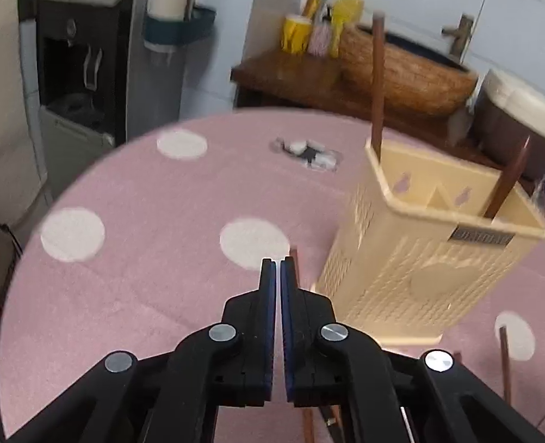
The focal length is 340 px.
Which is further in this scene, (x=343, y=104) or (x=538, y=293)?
(x=343, y=104)

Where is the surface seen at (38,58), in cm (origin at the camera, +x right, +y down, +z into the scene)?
(-60.2, -39.0, 61.6)

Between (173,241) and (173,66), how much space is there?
0.633 meters

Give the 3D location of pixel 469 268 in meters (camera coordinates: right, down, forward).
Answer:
(0.133, 0.036, 0.198)

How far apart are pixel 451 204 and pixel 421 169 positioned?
47 mm

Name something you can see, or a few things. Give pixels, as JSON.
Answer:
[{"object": "water dispenser", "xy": [82, 57]}]

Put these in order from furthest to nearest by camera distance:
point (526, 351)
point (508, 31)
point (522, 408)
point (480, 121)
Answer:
point (508, 31), point (480, 121), point (526, 351), point (522, 408)

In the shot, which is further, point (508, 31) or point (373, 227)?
point (508, 31)

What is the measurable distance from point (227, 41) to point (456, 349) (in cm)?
80.1

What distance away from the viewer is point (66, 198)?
31.7 cm

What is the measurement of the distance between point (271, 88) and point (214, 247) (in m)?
0.512

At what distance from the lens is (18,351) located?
19.2cm

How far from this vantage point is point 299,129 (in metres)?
0.538

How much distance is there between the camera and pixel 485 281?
213mm

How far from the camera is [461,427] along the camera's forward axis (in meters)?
0.049

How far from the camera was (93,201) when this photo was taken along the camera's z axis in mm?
326

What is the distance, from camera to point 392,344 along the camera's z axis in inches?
10.75

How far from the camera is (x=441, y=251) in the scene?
186mm
